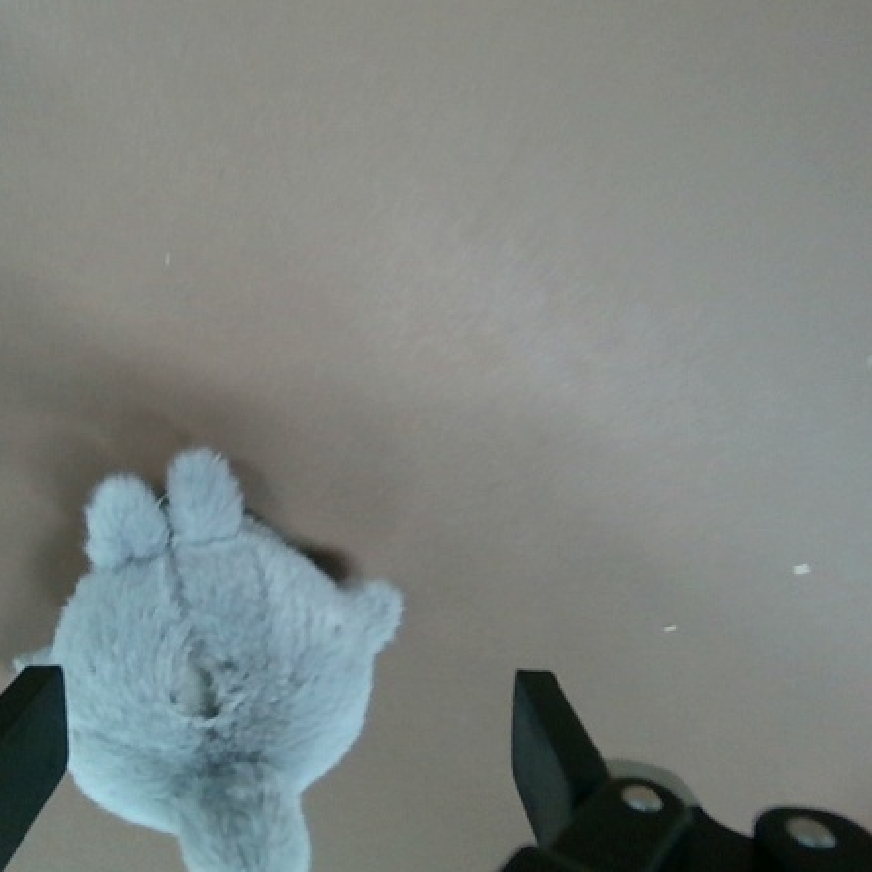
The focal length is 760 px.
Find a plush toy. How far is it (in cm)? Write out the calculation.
Position in the image: (216, 657)
Opposite edges: (137, 822), (271, 529)
Apparent size = sqrt((271 - 137)^2 + (822 - 529)^2) = 322 px
Real size ≈ 8.2 cm
Distance = focal length * real size / apparent size = 760 * 8.2 / 322 = 19.4 cm
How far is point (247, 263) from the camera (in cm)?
22.4
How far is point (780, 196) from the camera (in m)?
0.248
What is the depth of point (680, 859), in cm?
9.6
